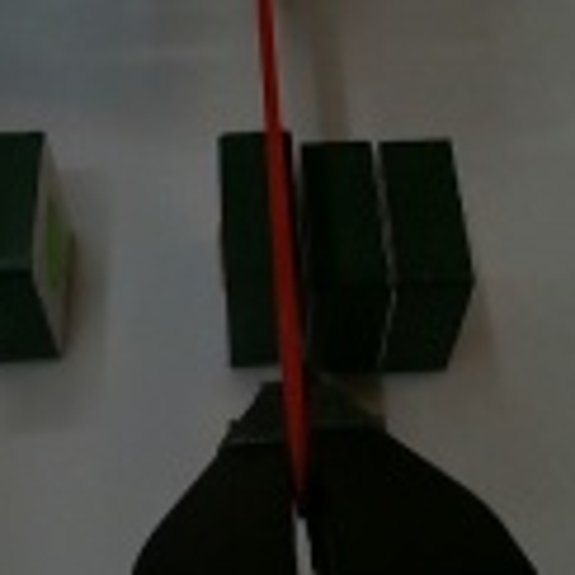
How far is the surface at x=530, y=313 to the surface at x=431, y=355?
About 0.037 m.

Which of these is closer to the viewer: the surface at x=431, y=355 or the surface at x=454, y=120?
The surface at x=431, y=355 is in front.

Estimate how far from the lens the surface at x=497, y=172 is.
It's about 0.243 m away.

Estimate the distance that separates the surface at x=454, y=120 and the surface at x=214, y=233.
Somewhere around 0.090 m.

Tell me the distance from the viewpoint to the surface at x=544, y=534.
0.189 m or so.

Say the depth of the surface at x=530, y=313.
The camera is 0.219 m from the surface at x=530, y=313.

Which one is more distant from the lens: the surface at x=214, y=233 or the surface at x=186, y=40?
The surface at x=186, y=40 is further.

